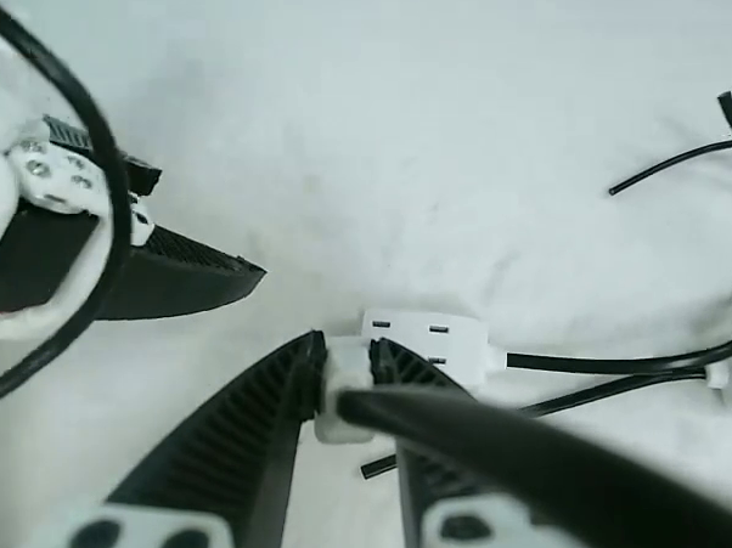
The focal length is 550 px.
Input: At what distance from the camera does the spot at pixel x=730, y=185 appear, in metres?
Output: About 0.256 m.
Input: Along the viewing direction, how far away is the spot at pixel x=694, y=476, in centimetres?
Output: Around 19.6 cm.
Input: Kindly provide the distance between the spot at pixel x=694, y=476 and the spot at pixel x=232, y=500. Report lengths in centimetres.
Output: I get 18.3 cm.
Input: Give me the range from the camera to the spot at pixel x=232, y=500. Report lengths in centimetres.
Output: The depth is 8.2 cm.
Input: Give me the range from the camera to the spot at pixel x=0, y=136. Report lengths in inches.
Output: Approximately 4.7 in.
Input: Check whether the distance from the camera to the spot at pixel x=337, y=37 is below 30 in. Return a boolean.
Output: true
